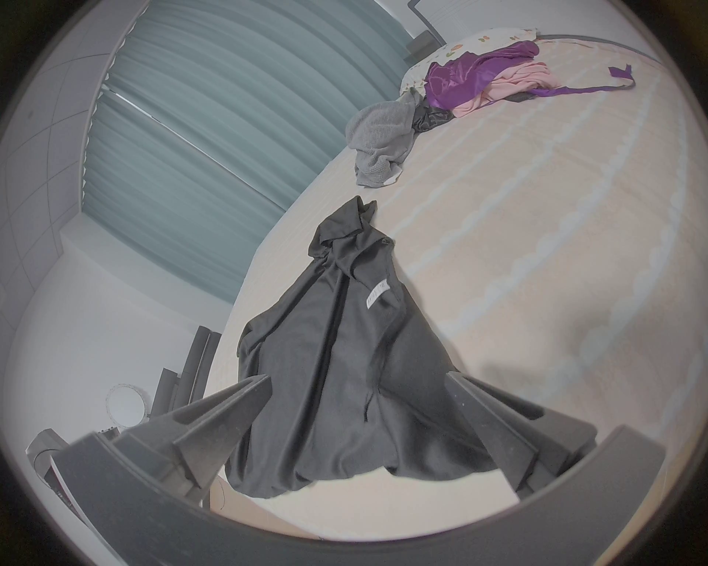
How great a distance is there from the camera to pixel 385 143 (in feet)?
1.069

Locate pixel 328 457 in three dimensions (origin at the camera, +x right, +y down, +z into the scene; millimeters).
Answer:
(-25, 168, 143)

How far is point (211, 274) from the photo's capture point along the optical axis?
196.5cm

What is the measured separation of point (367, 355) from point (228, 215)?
1.896 meters

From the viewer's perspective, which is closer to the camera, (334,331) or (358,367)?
(358,367)

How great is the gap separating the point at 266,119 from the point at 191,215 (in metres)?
1.134

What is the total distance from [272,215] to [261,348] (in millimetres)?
1509

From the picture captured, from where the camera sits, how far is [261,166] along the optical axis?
1268mm

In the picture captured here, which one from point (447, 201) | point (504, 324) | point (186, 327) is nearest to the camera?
point (504, 324)

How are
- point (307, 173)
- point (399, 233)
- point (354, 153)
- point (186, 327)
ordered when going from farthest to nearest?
point (186, 327), point (307, 173), point (354, 153), point (399, 233)

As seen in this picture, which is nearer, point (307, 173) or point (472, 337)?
point (472, 337)

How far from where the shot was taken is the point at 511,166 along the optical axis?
0.155 meters

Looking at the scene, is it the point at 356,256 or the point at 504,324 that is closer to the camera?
the point at 504,324

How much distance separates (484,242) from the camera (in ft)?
0.493

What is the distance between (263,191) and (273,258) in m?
1.044

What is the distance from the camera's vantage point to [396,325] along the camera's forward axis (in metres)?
0.153

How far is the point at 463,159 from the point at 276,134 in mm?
1480

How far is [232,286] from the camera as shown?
7.027 ft

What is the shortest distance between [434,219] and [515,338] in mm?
157

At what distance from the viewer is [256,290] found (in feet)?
2.312

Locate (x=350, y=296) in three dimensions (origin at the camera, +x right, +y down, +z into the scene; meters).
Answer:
(-0.004, 0.018, 0.250)

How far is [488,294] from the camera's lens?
129 millimetres

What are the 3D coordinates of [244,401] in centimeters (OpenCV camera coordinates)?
(-4.6, 4.9, 6.6)
